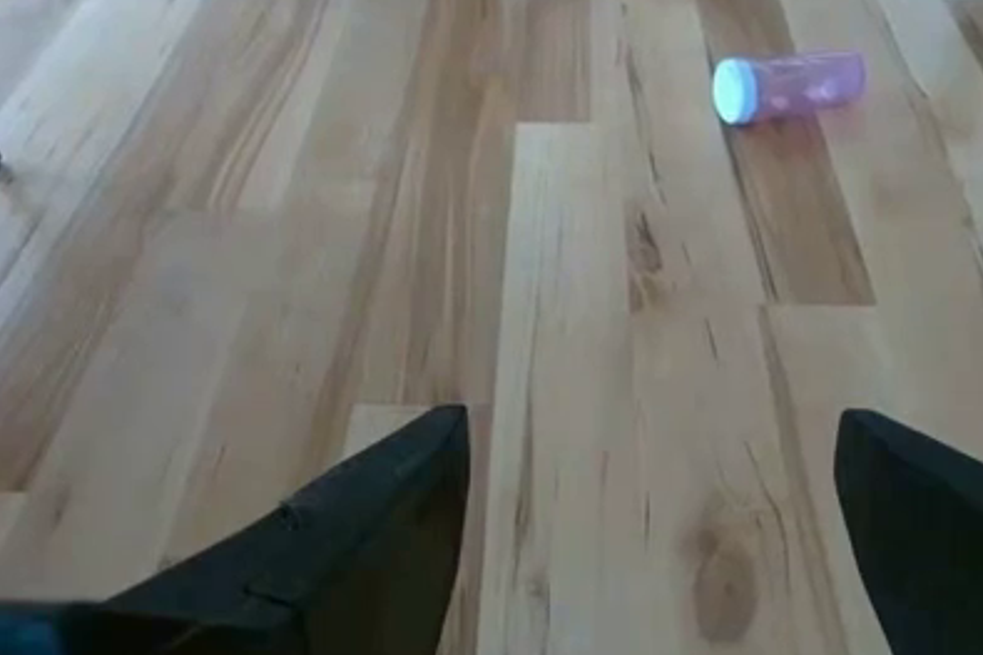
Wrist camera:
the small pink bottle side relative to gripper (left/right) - right
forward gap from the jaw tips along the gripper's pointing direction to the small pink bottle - 0.25 m
